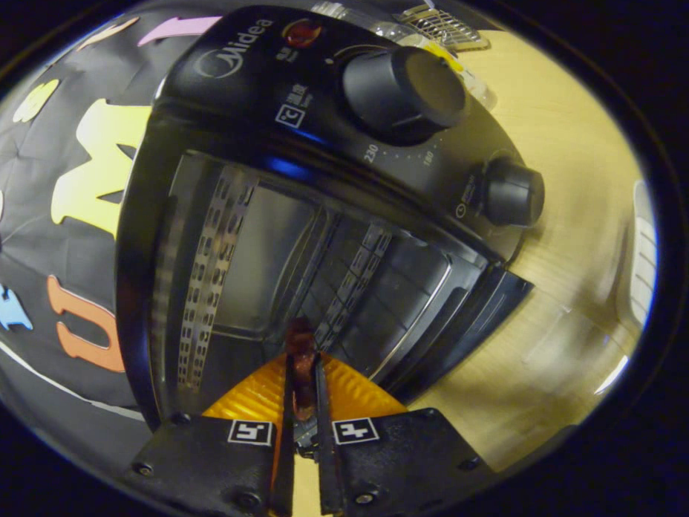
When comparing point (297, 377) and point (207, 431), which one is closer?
point (207, 431)

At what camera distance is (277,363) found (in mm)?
111

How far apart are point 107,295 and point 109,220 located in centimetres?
21.0

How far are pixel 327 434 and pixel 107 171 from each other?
22.62 inches

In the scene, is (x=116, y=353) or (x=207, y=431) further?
(x=116, y=353)

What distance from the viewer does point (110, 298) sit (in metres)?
0.343

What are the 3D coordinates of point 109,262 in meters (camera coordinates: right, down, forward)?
(-0.493, 0.007, 0.319)

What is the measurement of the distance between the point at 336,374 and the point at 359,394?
0.073 ft

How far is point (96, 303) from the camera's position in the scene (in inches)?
12.70

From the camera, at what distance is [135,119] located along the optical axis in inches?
9.73

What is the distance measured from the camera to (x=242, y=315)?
384 mm

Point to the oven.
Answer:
[237,86]

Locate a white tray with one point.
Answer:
(638, 258)

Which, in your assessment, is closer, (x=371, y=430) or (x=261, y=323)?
(x=371, y=430)

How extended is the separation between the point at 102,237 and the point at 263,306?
0.396 meters

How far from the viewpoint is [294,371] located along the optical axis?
107mm

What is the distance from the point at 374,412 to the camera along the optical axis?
2.83 inches

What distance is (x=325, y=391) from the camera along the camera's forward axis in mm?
86

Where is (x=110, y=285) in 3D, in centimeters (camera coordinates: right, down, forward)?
(-51.6, 6.9, 33.3)
